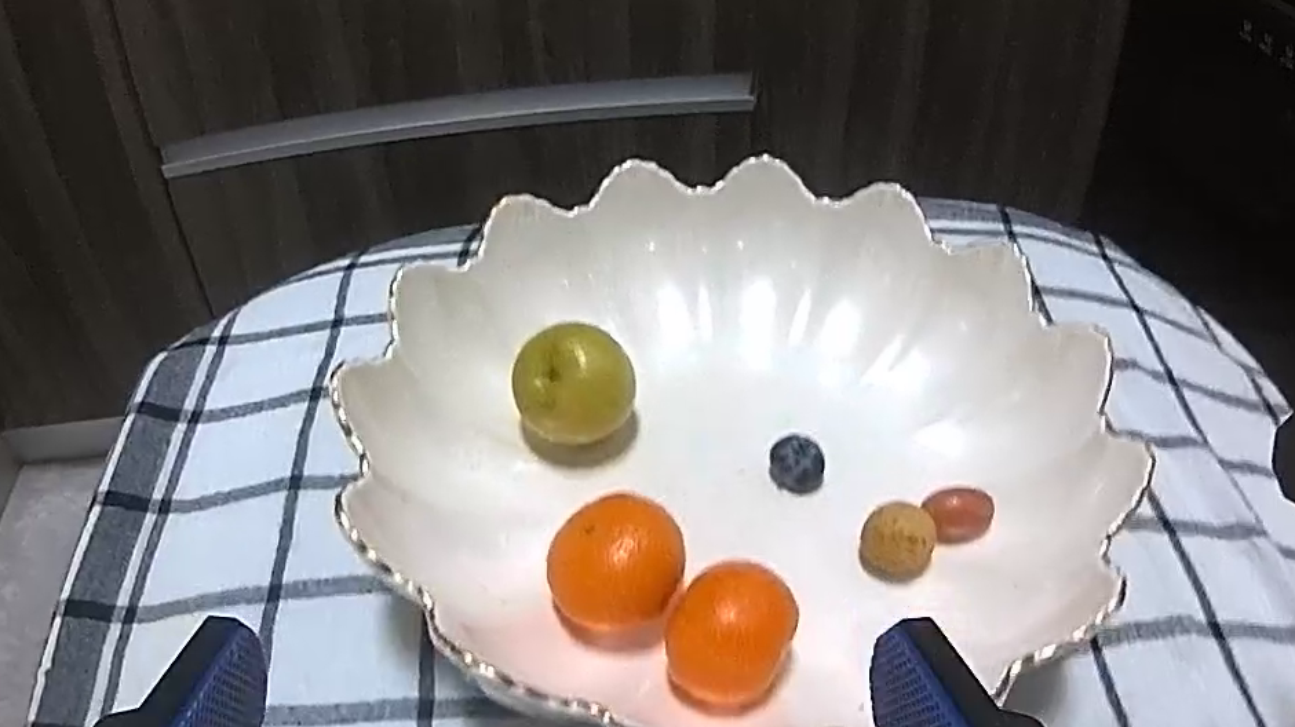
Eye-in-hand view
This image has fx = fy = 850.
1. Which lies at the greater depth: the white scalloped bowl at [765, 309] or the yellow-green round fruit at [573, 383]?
The white scalloped bowl
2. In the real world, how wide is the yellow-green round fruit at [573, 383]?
46 mm
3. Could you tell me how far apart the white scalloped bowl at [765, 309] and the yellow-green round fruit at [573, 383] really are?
117 mm
